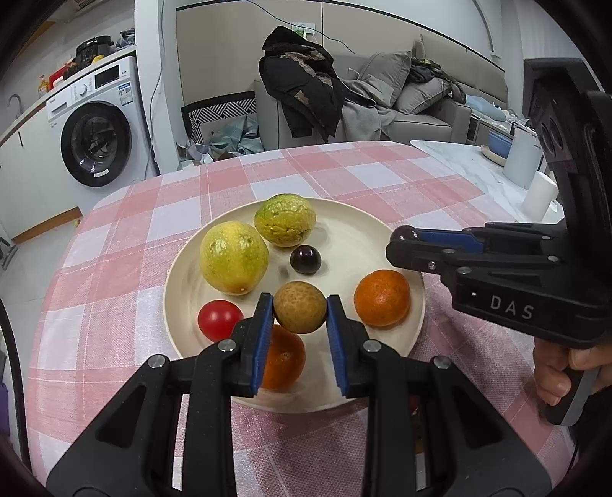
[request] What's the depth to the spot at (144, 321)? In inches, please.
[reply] ~6.2 in
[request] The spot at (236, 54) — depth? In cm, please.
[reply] ~120.5 cm
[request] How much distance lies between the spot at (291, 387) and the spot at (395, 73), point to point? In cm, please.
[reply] ~158.6 cm
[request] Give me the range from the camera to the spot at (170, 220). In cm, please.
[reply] ~26.1 cm
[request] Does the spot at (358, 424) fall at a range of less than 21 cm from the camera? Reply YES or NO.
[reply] YES
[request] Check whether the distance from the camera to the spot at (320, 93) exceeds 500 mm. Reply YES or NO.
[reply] YES
